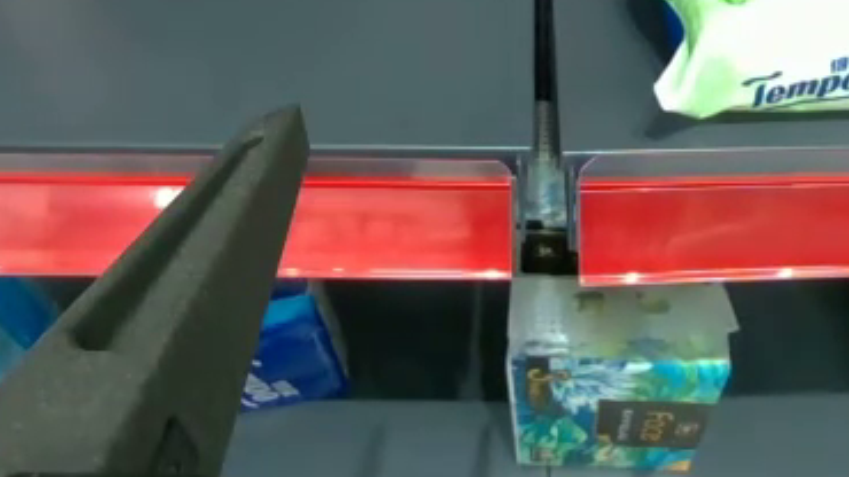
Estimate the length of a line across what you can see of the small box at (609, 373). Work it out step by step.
Real span ≈ 13.8 cm
Edges: (507, 369), (725, 379)
Span in pixels = √((725 − 507)² + (379 − 369)²) = 218 px
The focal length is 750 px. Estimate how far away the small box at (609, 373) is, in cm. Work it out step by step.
Distance from the camera = focal length × real span / span in pixels = 750 × 13.8 / 218 = 47.5 cm
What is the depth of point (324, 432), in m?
0.632
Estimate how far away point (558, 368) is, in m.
0.470
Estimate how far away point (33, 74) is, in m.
0.285
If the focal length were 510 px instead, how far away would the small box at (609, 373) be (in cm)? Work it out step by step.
Distance from the camera = focal length × real span / span in pixels = 510 × 13.8 / 218 = 32.3 cm
